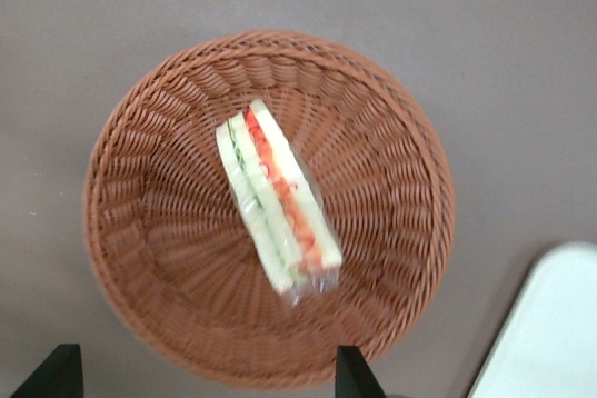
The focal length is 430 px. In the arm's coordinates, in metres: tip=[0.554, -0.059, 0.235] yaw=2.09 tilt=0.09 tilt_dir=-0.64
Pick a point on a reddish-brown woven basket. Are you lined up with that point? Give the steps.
Reddish-brown woven basket: at (170, 246)
Going straight down, the gripper lands at: (249, 219)
Offset right in the image ≈ -0.072 m
Offset up in the image ≈ -0.023 m
Image right, in the arm's axes = (cos(yaw), sin(yaw)) = (cos(2.09), sin(2.09)) = (-0.496, 0.868)
Image up, in the arm's axes = (-sin(yaw), cos(yaw)) = (-0.868, -0.496)
Move = offset right · image right + offset up · image up = -0.072 · (-0.496, 0.868) + (-0.023) · (-0.868, -0.496) = (0.056, -0.051) m
Goal = tip + move = (0.554, -0.059) + (0.056, -0.051) = (0.610, -0.110) m
Length of the move = √(0.056² + (-0.051)²) = 0.076 m
Lined up (within 0.02 m)? 0.076 ≥ 0.02, so no
